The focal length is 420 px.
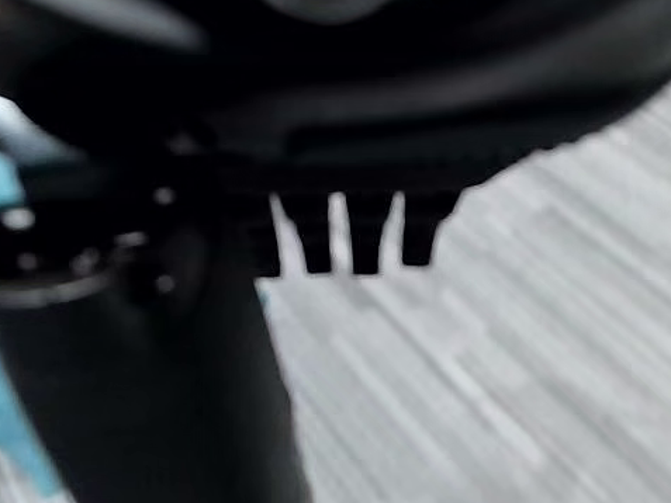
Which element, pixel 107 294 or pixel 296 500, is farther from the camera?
pixel 296 500

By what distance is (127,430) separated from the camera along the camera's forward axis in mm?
67

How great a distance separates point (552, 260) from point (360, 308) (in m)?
0.352

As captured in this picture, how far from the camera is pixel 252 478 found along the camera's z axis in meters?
0.082

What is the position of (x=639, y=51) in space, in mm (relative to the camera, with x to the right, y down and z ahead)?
(35, -23, 48)

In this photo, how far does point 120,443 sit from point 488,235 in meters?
0.782

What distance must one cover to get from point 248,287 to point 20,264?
33mm

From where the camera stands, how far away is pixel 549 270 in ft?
2.381

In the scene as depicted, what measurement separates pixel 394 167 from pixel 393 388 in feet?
2.254

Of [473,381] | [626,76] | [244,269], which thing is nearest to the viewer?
[626,76]

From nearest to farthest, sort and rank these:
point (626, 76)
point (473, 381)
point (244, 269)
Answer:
point (626, 76), point (244, 269), point (473, 381)

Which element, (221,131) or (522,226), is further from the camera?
(522,226)

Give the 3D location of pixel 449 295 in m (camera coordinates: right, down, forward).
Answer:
(0.206, 0.080, 0.748)

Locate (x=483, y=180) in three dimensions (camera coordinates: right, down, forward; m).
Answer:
(0.026, -0.012, 0.074)

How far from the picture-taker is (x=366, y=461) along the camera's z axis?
25.86 inches

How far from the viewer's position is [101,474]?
7.1 centimetres

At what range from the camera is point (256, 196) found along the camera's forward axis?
8.4 centimetres

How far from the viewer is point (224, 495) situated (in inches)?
3.13

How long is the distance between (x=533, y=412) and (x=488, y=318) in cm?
16.4

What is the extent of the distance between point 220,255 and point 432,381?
681 mm

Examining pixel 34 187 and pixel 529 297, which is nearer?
pixel 34 187

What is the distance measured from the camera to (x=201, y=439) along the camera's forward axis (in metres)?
0.073

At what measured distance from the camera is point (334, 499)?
2.108 ft
